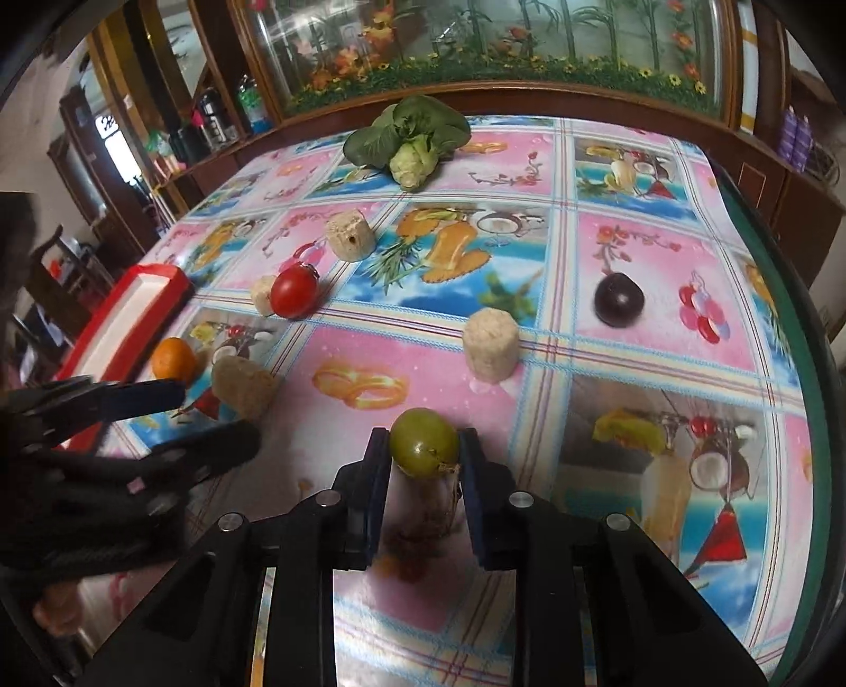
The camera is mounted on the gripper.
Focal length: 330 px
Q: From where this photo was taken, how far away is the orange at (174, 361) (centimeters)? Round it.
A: 17 centimeters
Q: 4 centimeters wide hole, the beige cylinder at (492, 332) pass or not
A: yes
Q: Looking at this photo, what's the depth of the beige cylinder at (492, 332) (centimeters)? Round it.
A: 13 centimeters
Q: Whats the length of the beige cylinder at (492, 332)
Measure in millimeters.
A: 33 millimeters
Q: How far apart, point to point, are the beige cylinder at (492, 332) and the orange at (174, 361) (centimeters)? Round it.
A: 20 centimeters
